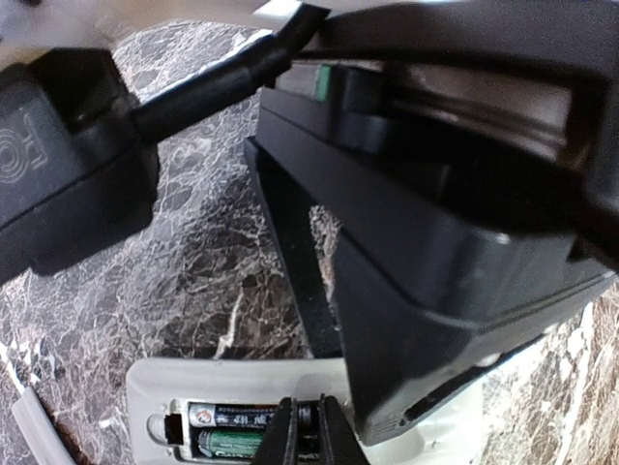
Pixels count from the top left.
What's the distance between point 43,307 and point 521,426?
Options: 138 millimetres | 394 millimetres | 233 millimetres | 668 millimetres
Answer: 233 millimetres
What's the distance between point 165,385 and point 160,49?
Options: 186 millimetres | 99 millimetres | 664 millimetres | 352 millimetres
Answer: 186 millimetres
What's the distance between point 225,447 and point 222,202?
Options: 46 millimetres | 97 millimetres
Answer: 97 millimetres
